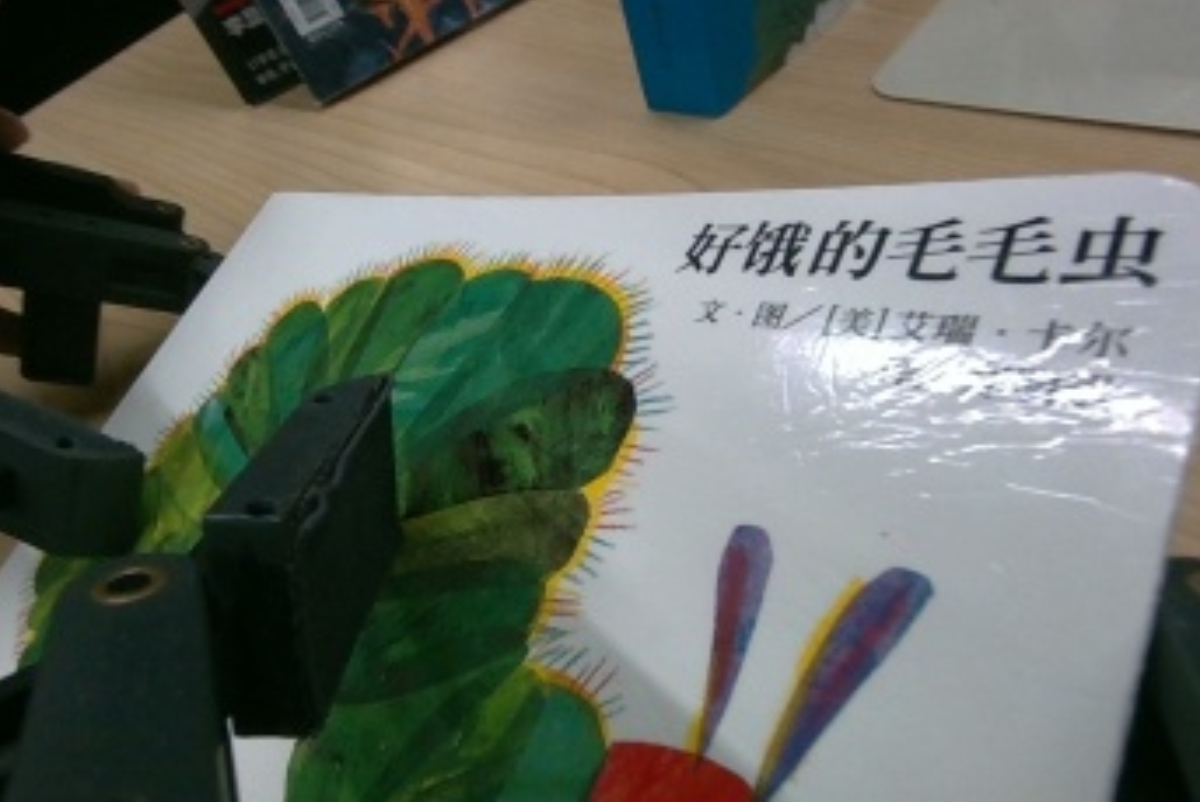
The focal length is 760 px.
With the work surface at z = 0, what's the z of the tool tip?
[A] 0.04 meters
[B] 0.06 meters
[A]
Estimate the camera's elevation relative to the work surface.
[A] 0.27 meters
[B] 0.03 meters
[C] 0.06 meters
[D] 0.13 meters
[D]
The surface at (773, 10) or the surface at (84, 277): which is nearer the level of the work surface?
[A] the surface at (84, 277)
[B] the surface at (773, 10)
[B]
